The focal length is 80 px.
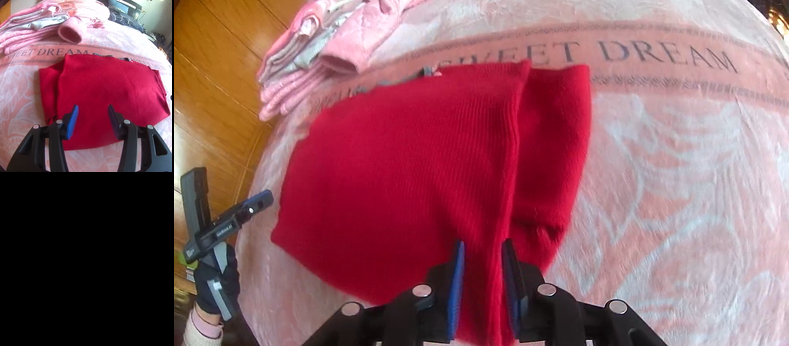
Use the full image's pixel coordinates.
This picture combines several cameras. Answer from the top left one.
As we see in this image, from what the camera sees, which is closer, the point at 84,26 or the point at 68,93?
the point at 68,93

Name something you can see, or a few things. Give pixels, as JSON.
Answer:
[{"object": "bed blanket", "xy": [20, 99]}]

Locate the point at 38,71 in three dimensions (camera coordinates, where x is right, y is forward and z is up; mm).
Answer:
(-153, 226, 47)

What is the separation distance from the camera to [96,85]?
206 millimetres

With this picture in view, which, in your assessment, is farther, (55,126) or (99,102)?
(99,102)

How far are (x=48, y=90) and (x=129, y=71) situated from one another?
257 mm

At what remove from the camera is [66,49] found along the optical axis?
0.952 ft

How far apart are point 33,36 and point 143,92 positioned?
0.517 m

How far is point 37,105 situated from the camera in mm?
171

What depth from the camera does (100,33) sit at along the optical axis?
429 millimetres

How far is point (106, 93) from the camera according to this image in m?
0.198

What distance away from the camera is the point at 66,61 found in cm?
23.6

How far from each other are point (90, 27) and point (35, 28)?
382mm

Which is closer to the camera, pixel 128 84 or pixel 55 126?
pixel 55 126

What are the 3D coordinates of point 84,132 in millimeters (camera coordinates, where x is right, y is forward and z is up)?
(-5, 150, -98)

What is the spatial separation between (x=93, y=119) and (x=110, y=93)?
0.076m

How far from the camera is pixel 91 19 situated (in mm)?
520

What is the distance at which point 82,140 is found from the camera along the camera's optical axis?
140 mm
